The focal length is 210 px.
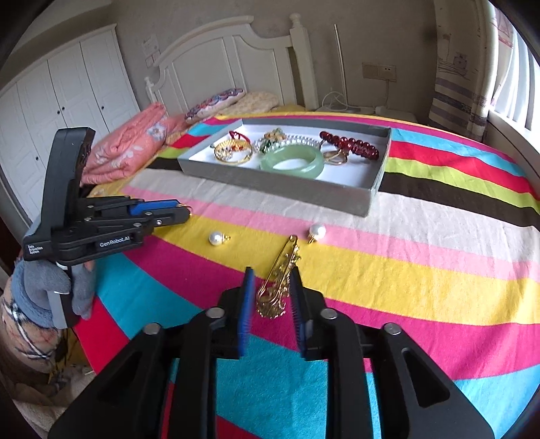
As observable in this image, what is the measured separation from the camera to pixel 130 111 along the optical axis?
164.4 cm

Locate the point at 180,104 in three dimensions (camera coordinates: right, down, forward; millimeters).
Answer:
(-755, -987, 1410)

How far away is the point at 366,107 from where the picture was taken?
0.862 m

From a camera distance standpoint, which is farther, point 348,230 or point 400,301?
point 348,230

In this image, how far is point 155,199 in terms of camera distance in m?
0.289

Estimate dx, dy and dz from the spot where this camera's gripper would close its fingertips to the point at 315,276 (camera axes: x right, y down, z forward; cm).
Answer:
(3.1, 0.3, 2.0)

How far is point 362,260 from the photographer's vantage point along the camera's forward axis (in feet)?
0.488

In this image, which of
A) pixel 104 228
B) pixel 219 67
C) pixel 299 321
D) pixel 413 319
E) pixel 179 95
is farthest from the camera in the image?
pixel 179 95

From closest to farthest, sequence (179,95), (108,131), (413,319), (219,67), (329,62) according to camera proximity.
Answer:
(413,319) < (329,62) < (219,67) < (179,95) < (108,131)

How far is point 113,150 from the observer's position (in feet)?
2.682

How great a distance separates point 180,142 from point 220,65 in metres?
0.986

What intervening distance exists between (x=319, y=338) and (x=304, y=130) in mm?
328

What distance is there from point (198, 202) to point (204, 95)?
1.412 m

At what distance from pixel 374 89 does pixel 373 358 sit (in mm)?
1138

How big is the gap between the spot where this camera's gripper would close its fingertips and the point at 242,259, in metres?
0.052

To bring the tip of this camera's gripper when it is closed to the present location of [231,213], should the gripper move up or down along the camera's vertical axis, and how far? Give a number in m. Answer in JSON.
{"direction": "up", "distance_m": 0.047}

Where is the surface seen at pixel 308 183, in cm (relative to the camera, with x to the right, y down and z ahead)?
(3.4, -3.6, 18.7)

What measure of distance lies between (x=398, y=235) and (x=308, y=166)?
0.116m

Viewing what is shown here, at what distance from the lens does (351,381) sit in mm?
43

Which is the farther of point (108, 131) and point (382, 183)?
point (108, 131)

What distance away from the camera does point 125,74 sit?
138.2cm

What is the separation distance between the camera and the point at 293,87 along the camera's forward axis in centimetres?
97.3

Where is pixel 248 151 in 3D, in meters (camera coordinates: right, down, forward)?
(-0.036, -0.115, 0.322)

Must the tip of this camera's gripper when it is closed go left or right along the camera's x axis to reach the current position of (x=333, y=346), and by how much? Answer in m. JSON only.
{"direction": "right", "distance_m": 0.020}

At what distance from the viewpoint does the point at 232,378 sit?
105 mm

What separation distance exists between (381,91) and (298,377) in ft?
3.776

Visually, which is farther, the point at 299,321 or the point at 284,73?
the point at 284,73
